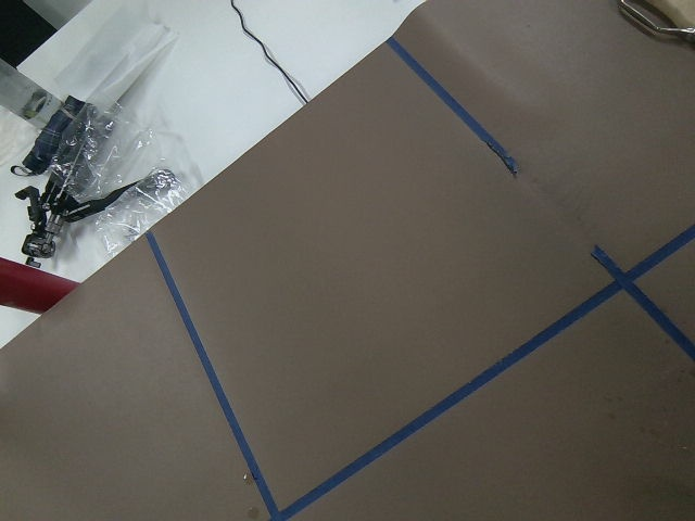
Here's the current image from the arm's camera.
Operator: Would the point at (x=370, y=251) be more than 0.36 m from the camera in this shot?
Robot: yes
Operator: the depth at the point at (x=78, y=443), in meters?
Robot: approximately 0.609 m
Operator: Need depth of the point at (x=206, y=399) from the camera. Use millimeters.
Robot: approximately 568 mm
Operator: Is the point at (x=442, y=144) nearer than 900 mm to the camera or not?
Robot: yes
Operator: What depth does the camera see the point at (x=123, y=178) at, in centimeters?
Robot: approximately 83.0 cm
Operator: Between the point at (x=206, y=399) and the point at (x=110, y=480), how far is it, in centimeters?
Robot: approximately 15.1 cm
